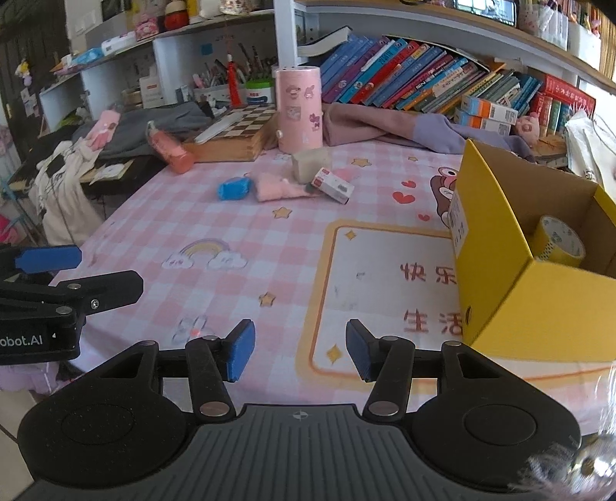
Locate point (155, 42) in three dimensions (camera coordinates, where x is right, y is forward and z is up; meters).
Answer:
(-0.411, 0.577, 0.614)

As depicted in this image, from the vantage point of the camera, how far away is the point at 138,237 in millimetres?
351

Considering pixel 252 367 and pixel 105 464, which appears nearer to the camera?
pixel 105 464

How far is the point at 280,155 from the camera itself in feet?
1.67

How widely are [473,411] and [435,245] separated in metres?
0.29

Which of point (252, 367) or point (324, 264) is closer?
point (252, 367)

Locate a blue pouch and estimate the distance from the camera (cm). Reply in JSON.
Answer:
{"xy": [234, 189], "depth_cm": 39.0}

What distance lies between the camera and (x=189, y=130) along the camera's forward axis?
0.55m

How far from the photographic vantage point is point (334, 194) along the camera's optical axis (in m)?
0.37

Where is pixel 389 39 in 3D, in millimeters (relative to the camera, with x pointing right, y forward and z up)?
(211, 505, 505)

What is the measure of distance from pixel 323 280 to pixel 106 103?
1.13m

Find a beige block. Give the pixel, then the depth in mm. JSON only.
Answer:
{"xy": [308, 165], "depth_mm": 389}

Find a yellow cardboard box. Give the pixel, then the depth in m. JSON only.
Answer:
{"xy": [512, 270], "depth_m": 0.153}

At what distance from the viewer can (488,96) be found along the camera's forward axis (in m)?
0.51

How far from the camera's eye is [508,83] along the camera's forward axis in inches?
18.47

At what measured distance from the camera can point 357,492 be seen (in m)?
0.04

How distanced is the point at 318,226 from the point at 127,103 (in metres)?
1.00

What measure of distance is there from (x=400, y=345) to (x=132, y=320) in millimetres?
263

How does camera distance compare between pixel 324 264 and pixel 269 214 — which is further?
pixel 269 214

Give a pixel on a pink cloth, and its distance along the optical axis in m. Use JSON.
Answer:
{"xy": [278, 187], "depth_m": 0.385}

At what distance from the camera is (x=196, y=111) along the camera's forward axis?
59.0 cm

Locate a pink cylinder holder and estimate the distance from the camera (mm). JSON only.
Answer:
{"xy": [299, 112], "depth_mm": 449}
